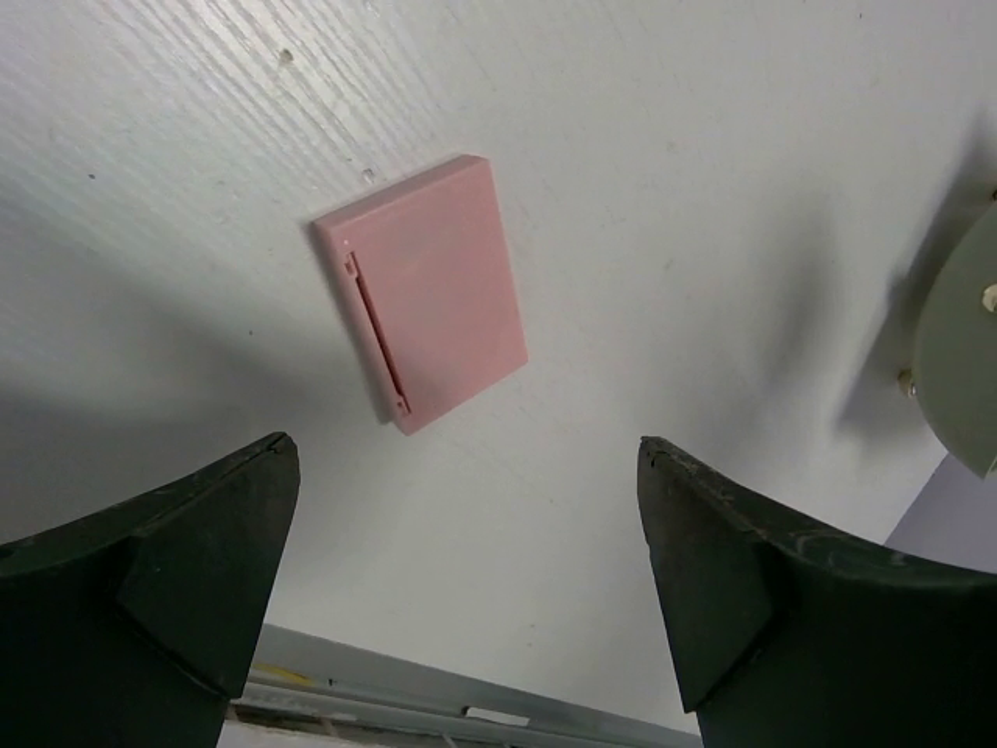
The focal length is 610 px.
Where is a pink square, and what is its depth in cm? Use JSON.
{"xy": [416, 250], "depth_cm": 17.2}
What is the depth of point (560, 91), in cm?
18.9
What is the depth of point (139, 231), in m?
0.14
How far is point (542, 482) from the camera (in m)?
0.27
